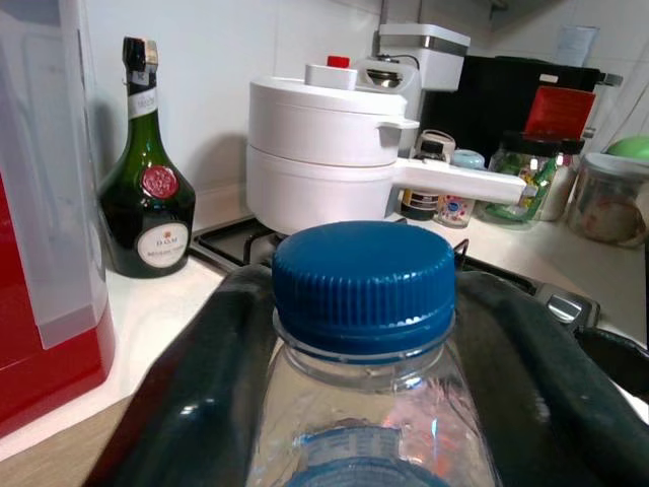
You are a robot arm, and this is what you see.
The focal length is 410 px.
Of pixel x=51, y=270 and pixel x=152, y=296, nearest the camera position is pixel x=51, y=270.
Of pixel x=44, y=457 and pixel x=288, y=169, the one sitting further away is pixel x=288, y=169.
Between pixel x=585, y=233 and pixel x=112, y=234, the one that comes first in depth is pixel x=112, y=234.
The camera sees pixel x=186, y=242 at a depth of 463 millimetres.
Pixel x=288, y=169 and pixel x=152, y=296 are 192 millimetres apart.
